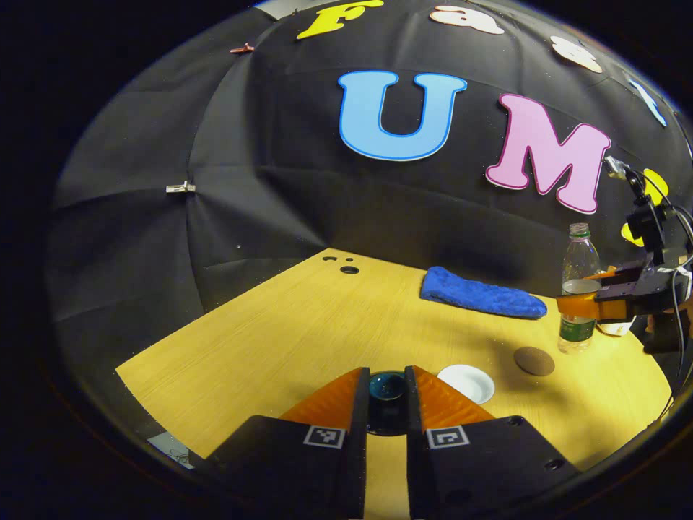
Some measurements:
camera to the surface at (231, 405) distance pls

20.9 centimeters, roughly.

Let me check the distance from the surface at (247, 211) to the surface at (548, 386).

Somewhere around 92.9 centimeters.

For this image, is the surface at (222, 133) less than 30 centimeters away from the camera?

no

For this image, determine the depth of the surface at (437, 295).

It's about 51.2 centimeters away.

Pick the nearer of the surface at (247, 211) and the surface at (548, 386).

The surface at (548, 386), by the look of it.

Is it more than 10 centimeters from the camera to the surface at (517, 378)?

yes

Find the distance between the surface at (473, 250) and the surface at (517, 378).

I get 42.7 centimeters.

